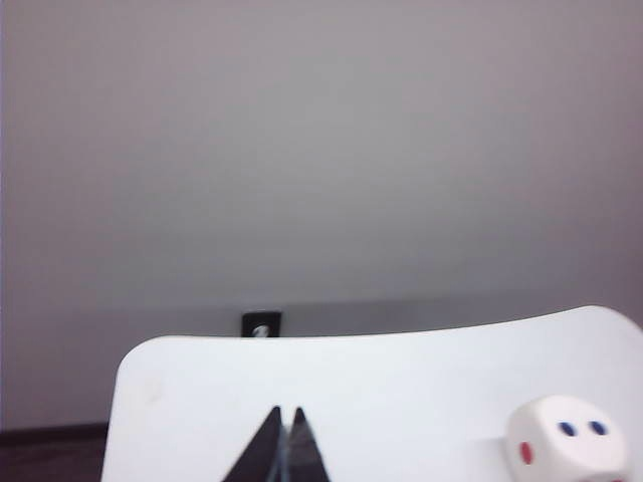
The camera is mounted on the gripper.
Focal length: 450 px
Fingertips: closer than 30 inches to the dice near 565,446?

yes

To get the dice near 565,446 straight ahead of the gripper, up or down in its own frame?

down

